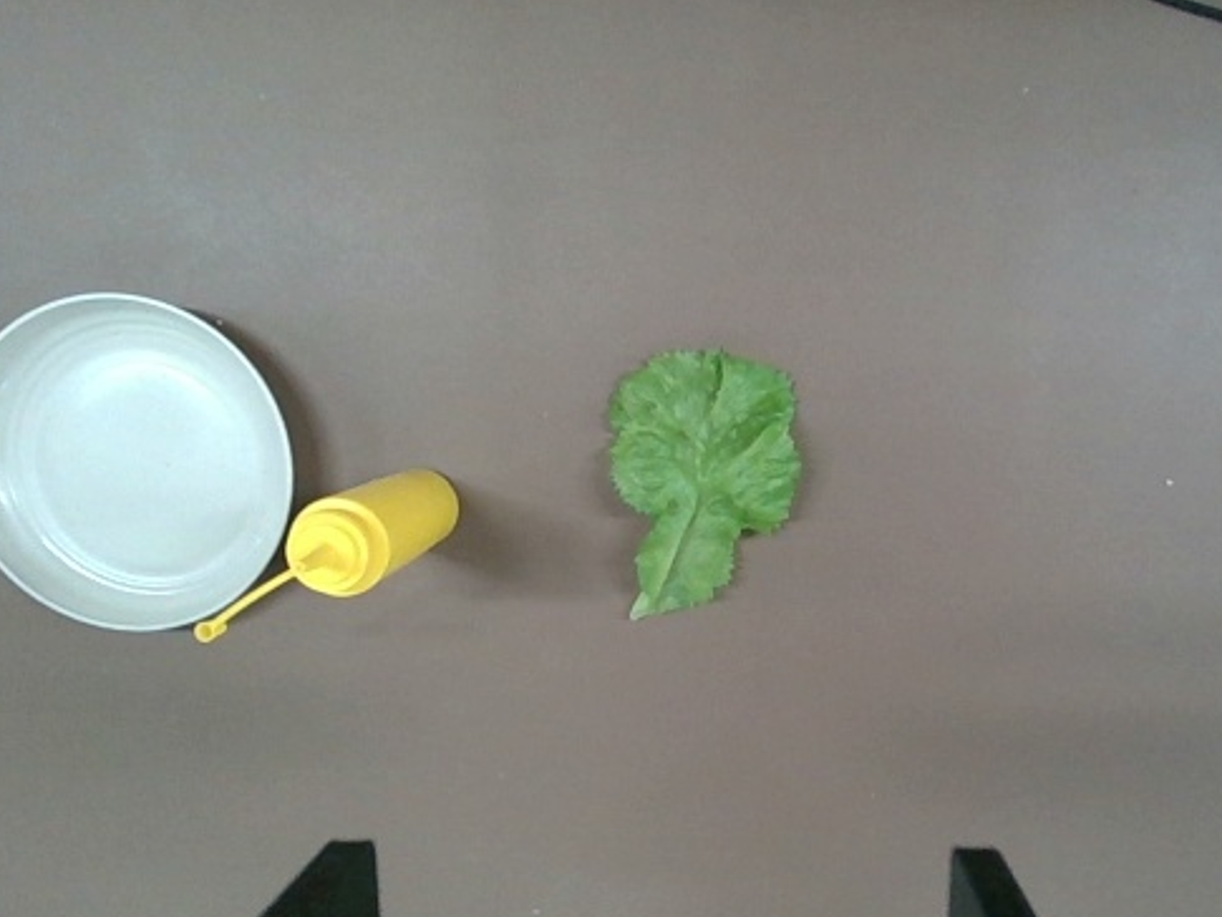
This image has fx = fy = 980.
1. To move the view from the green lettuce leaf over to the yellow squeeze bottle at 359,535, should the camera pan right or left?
left
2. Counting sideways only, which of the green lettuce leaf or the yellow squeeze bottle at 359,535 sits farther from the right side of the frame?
the yellow squeeze bottle
